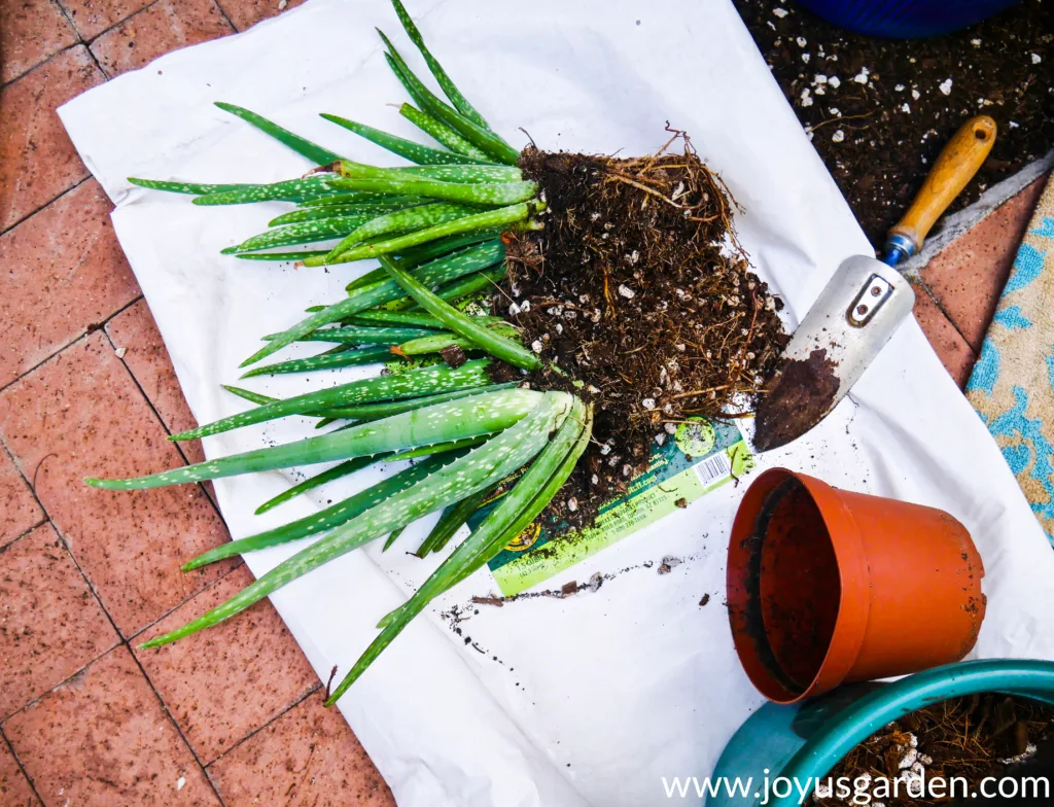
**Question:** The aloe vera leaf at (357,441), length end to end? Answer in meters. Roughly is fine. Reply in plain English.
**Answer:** The estimate for the length of the aloe vera leaf at (357,441) is 0.32 m.

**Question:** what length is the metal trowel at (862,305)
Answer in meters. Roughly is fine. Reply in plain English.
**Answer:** At full length, the metal trowel at (862,305) measures close to 0.33 m.

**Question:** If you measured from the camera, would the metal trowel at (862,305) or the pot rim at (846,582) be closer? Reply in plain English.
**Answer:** In the comparison between the metal trowel at (862,305) and the pot rim at (846,582), the closer to the camera is the pot rim.

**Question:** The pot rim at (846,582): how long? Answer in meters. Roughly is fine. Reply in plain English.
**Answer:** Lengthwise, the pot rim at (846,582) comes in at around 0.16 m.

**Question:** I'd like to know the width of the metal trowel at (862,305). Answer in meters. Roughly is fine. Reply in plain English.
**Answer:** To fit around the metal trowel at (862,305), the fingers should spread 0.07 m.

